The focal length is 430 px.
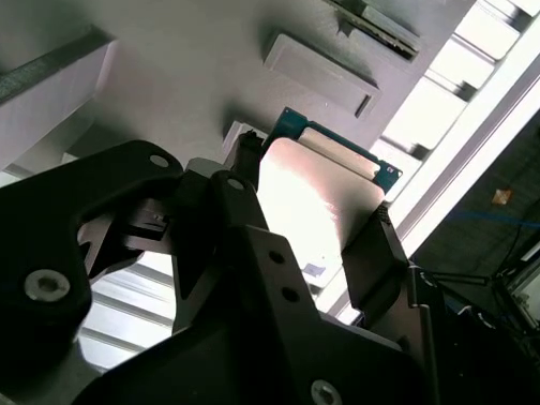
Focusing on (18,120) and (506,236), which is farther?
(506,236)

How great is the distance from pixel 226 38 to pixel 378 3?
73mm

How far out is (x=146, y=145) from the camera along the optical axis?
0.376 feet

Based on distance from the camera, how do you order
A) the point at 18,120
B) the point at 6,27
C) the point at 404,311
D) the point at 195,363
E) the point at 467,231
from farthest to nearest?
the point at 467,231, the point at 6,27, the point at 18,120, the point at 404,311, the point at 195,363

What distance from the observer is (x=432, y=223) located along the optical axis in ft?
0.882

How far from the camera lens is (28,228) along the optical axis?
7.3 centimetres

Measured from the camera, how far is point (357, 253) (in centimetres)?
14.7

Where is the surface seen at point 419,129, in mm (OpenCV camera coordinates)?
(84, -41, 238)

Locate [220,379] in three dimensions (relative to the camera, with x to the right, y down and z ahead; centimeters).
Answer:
(-0.8, 2.8, 6.5)

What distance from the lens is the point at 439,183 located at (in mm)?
256

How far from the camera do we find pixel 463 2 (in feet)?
0.654

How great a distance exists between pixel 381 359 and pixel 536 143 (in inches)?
50.59

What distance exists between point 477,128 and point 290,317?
0.209 metres

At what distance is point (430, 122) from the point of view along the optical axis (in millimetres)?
237

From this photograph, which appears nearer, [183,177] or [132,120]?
[183,177]

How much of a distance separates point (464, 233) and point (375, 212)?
1284mm

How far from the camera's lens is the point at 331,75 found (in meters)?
0.207

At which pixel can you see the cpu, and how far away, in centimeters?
[317,207], 14.4 centimeters
